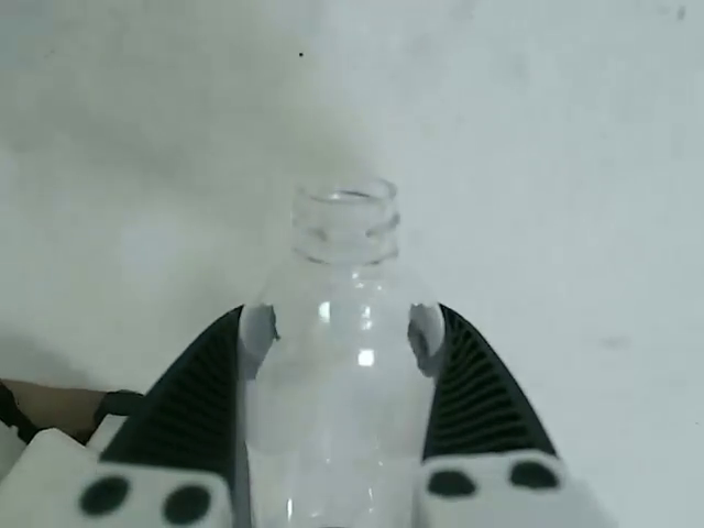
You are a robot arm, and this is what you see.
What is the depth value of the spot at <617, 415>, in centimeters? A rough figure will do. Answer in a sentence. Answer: The estimated depth of the spot at <617, 415> from the camera is 19 cm.
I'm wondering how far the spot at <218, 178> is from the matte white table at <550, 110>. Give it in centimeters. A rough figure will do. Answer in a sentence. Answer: A string stretched from the matte white table at <550, 110> to the spot at <218, 178> would measure 10 cm.
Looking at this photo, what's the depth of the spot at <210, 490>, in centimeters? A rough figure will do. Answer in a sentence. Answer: The distance between the lens and the spot at <210, 490> is 7 cm.
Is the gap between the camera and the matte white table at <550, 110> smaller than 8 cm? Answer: No
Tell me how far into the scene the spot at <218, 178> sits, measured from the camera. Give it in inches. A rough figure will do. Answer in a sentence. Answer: The range from the camera to the spot at <218, 178> is 6 in.
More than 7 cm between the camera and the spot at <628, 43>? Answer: Yes
